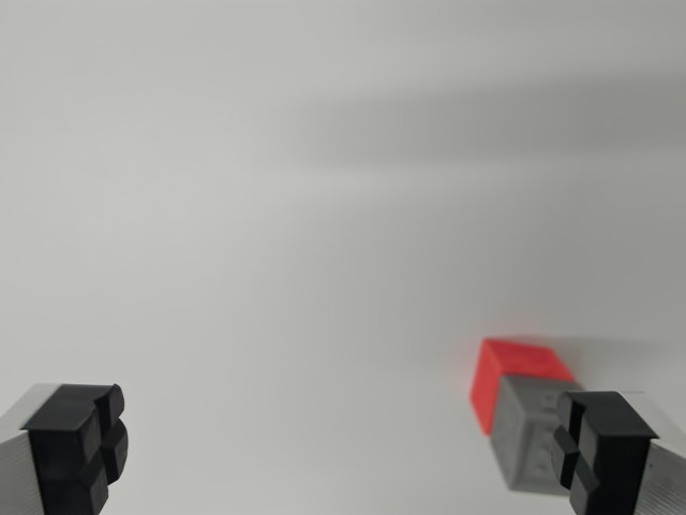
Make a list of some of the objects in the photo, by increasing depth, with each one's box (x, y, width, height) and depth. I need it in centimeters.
gray block: [491, 376, 91, 119], 33.0 cm
red block: [471, 339, 104, 96], 39.8 cm

